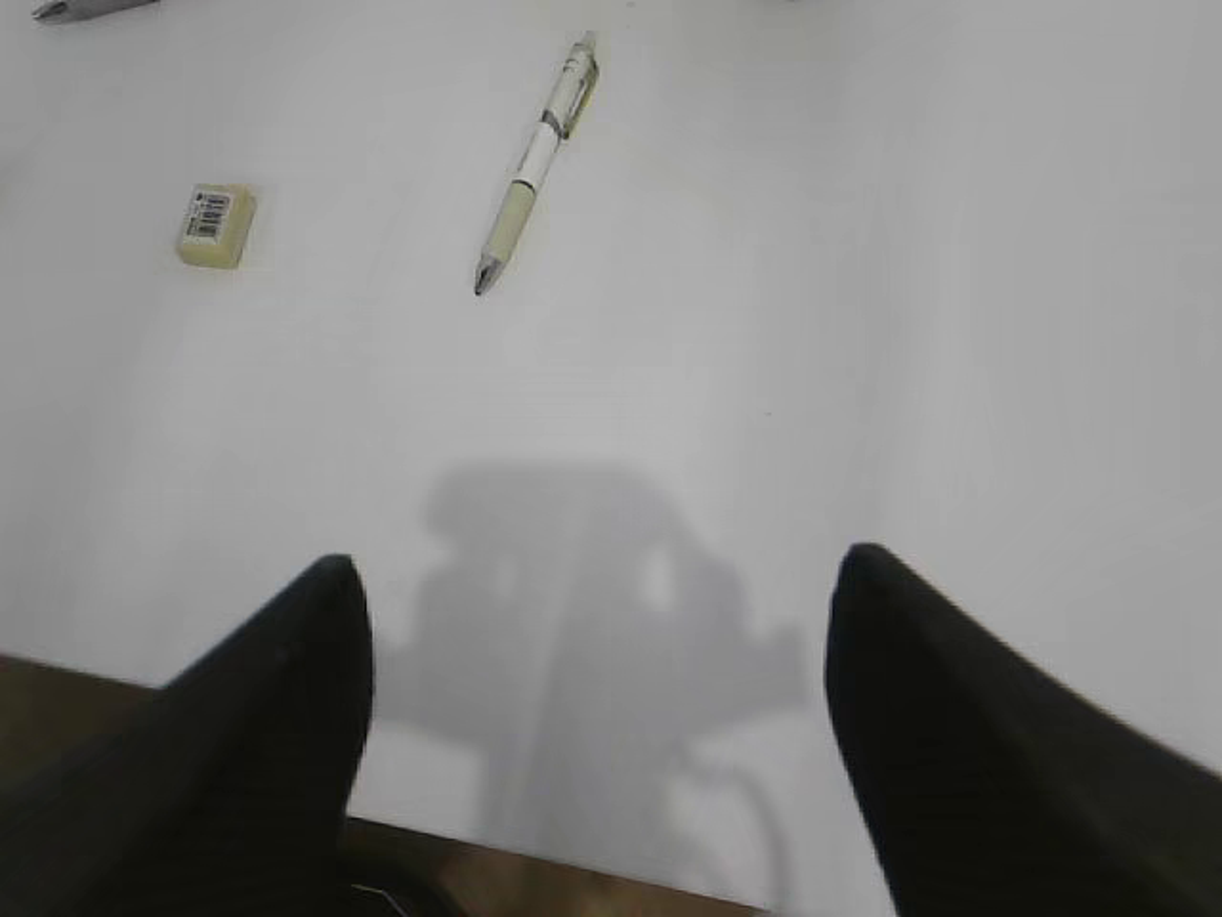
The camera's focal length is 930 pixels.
The camera sees the eraser at a depth of 0.367 m.
The true length of the eraser, not its pixel size, is 0.034 m.
